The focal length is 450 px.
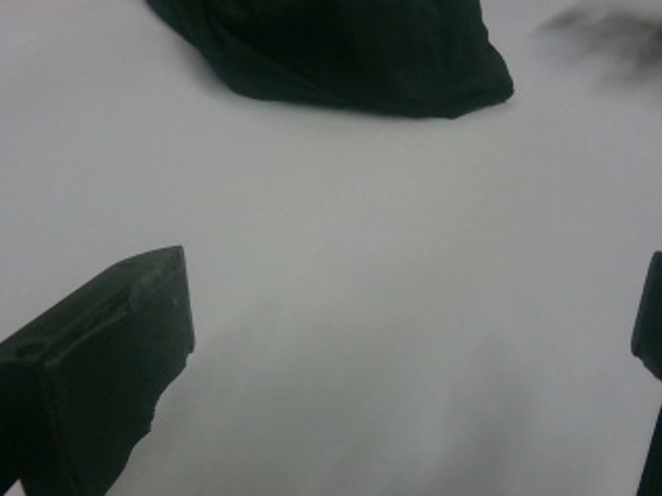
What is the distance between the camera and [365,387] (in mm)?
156

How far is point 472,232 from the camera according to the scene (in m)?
0.20

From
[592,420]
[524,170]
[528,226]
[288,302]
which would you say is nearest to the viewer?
[592,420]

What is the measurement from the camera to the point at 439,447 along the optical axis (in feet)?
0.47

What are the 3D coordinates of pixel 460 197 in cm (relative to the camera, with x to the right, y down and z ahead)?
(6.5, -2.5, 22.1)

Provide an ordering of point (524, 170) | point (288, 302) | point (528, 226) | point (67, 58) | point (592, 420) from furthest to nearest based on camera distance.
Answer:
point (67, 58) > point (524, 170) > point (528, 226) > point (288, 302) > point (592, 420)

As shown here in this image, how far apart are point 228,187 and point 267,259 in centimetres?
5.2

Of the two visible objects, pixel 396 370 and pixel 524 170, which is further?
pixel 524 170

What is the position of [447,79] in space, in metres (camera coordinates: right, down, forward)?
(0.071, -0.102, 0.267)

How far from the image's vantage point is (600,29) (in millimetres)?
360

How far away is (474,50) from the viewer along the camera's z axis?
0.28 meters

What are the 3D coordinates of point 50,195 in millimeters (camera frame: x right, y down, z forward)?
(-130, -25, 222)

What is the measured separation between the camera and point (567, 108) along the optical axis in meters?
0.28

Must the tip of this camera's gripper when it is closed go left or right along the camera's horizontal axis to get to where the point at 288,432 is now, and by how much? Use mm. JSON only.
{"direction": "left", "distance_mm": 33}

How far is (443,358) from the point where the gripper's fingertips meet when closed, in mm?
65

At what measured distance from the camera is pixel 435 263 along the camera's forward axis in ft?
0.63

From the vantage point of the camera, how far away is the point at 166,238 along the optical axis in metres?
0.20

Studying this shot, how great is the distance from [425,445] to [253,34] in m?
0.24

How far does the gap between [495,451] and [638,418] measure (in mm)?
54

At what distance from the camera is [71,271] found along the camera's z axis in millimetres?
191

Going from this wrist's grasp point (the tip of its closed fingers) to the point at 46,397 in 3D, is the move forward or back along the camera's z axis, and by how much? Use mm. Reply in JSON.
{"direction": "back", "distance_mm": 53}

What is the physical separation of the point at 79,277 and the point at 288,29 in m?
0.17

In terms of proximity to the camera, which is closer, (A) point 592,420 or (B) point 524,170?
(A) point 592,420

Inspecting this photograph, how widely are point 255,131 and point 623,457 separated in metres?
0.23

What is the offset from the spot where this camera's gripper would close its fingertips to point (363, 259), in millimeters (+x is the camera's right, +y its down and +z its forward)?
(-5, -3, 83)

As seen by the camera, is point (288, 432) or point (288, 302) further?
point (288, 302)

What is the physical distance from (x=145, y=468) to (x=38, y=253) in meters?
0.11
